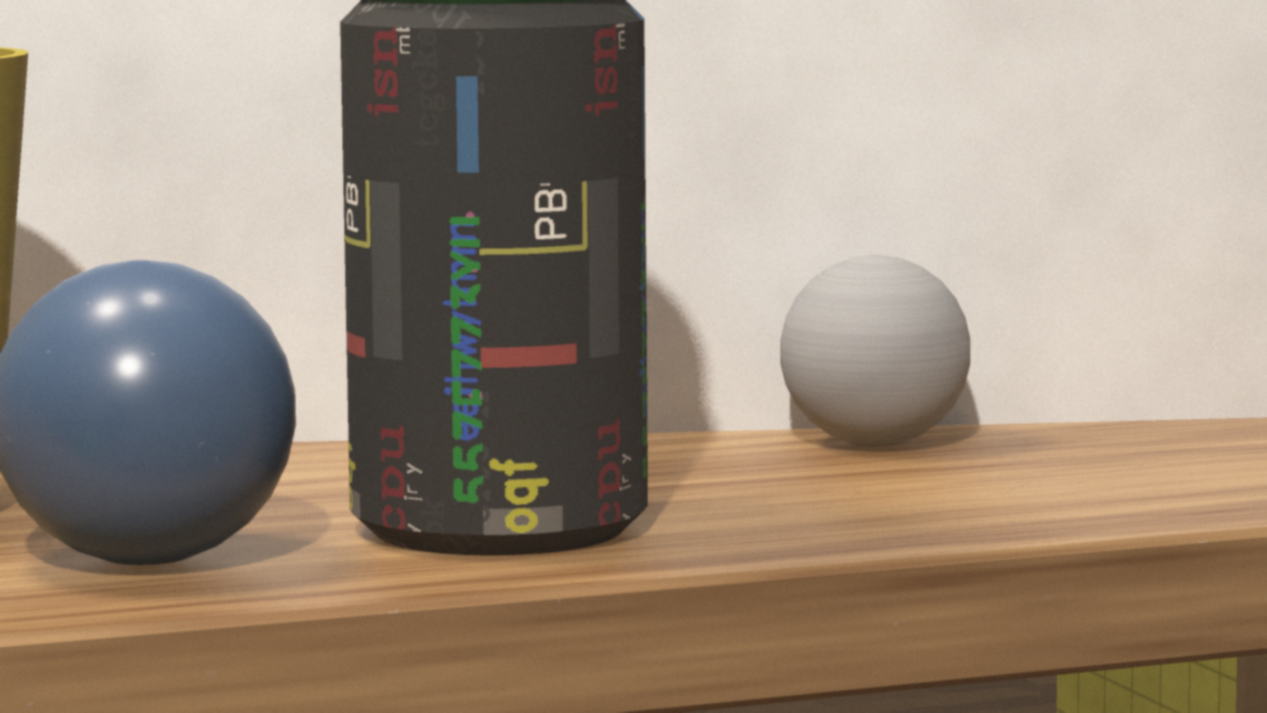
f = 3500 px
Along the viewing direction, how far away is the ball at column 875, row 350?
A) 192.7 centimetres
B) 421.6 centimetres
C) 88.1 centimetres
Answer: C
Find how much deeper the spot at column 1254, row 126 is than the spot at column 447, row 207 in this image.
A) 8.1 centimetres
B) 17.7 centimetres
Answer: B
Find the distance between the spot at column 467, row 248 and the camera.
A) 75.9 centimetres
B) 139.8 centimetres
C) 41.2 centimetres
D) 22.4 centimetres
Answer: A
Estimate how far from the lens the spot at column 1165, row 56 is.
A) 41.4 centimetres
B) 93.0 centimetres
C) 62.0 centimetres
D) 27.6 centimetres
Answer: B
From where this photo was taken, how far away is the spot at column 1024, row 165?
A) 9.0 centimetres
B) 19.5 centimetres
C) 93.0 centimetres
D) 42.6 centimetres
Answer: C
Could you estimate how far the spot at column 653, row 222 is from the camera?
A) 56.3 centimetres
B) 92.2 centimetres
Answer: B
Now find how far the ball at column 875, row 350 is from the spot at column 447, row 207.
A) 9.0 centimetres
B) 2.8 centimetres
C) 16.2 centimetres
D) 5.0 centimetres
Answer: C
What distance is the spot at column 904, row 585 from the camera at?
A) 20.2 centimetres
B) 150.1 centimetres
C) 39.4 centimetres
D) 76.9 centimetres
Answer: D
